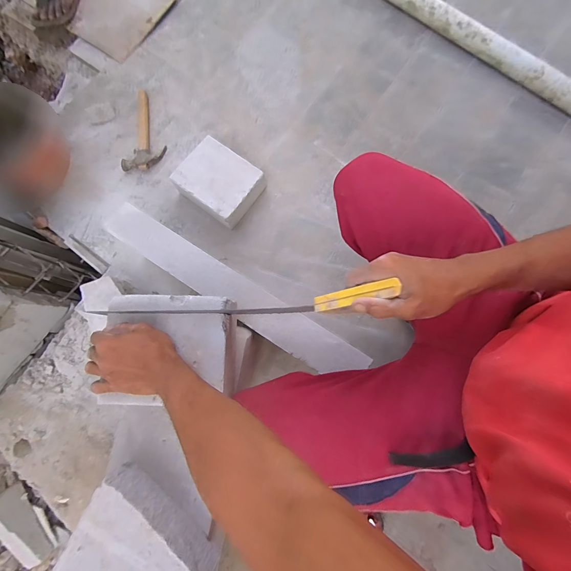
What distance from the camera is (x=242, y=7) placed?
3.130ft

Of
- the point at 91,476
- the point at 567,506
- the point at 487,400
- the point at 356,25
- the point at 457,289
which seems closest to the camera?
the point at 567,506

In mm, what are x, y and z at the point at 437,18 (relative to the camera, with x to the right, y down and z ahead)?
(432, -759, 871)

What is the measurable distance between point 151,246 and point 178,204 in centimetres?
27.0

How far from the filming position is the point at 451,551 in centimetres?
66.3

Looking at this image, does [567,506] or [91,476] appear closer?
[567,506]

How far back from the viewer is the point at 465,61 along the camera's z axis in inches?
35.01

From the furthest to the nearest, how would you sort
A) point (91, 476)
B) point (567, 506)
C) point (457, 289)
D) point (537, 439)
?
point (91, 476) → point (457, 289) → point (537, 439) → point (567, 506)

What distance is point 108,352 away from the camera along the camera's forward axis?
0.419 m

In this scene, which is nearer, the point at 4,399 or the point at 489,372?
the point at 489,372

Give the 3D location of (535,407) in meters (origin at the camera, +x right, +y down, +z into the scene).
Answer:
(0.197, 0.096, 0.241)

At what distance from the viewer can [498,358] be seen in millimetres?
316

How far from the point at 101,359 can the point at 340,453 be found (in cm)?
34.5

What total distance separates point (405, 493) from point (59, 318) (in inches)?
37.60

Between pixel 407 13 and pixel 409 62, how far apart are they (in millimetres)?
156

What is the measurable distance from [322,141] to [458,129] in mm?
368

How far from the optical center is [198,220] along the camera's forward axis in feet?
2.720

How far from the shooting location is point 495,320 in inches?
17.93

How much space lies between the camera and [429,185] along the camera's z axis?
48.9cm

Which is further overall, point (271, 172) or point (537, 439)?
point (271, 172)

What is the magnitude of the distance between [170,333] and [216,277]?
0.515ft

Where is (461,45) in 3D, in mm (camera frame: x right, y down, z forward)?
(502, -684, 871)

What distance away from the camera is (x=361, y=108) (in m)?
0.884
